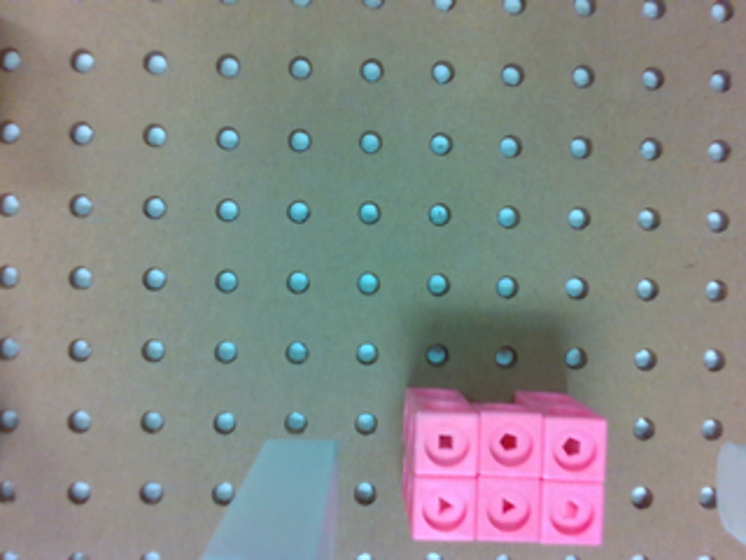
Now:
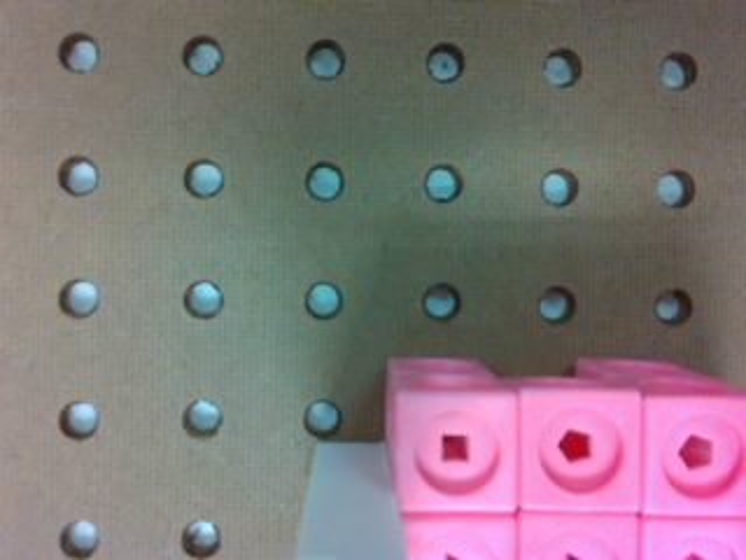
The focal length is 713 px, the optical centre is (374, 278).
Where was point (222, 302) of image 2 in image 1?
[307, 354]
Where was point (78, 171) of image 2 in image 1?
[224, 278]
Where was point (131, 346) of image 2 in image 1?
[255, 380]
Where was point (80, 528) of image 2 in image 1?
[223, 486]
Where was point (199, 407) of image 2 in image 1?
[293, 416]
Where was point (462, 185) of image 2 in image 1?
[450, 286]
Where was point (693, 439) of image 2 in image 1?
[570, 440]
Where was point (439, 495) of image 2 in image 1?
[436, 466]
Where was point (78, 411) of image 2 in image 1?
[223, 417]
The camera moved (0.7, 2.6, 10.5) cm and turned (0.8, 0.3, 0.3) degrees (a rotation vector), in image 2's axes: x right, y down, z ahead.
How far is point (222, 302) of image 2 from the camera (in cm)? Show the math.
Same point in image 1: (307, 354)
Lens distortion: small
Corrected for the turn = (307, 354) rotated by (-0.8, -0.3, -0.3) degrees = (304, 364)
Parallax in x = 304 - 222 = 82 px
Pixels from centre = 304 - 374 = -70 px
Depth = (focal length * move right - pixels from centre * move ahead) / parallax = (713 * 0.7 - (-70) * 10.5) / 82 = (499.1 - (-735)) / 82 = 1234.1 / 82 = 15.0 cm
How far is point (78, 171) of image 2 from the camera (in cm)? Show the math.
Same point in image 1: (224, 278)
Lens distortion: small
Corrected for the turn = (224, 278) rotated by (-0.8, -0.3, -0.3) degrees = (220, 289)
Parallax in x = 220 - 78 = 142 px
Pixels from centre = 220 - 374 = -154 px
Depth = (focal length * move right - pixels from centre * move ahead) / parallax = (713 * 0.7 - (-154) * 10.5) / 142 = (499.1 - (-1617)) / 142 = 2116.1 / 142 = 14.9 cm
